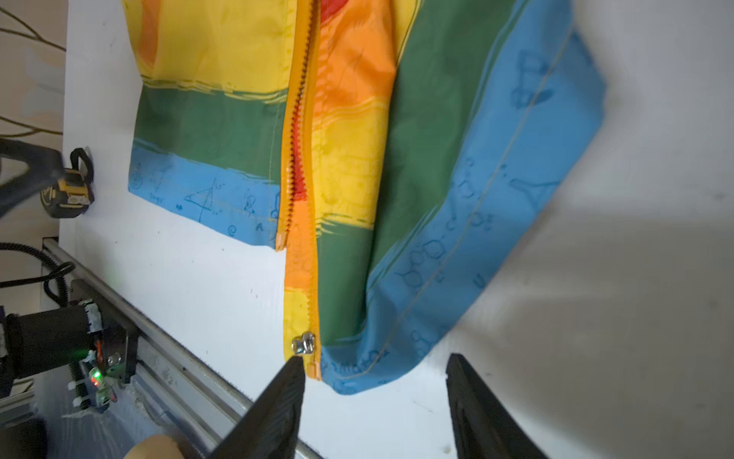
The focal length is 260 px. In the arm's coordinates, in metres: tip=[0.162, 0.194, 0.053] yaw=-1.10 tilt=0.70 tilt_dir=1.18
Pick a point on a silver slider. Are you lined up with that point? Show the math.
Silver slider: at (303, 342)
Going straight down, the gripper lands at: (405, 338)
Error right in the image ~ -0.073 m
Error up in the image ~ -0.019 m
Image right, in the arm's axes = (cos(yaw), sin(yaw)) = (cos(-1.10), sin(-1.10)) = (0.454, -0.891)
Image up, in the arm's axes = (-sin(yaw), cos(yaw)) = (0.891, 0.454)
Move = error right * image right + error up * image up = -0.073 * (0.454, -0.891) + (-0.019) * (0.891, 0.454) = (-0.050, 0.056) m
Goal = tip + move = (0.162, 0.194) + (-0.050, 0.056) = (0.112, 0.250) m
Length of the move = sqrt((-0.050)**2 + 0.056**2) = 0.075 m
Lined up (within 0.02 m)? 0.075 >= 0.02, so no
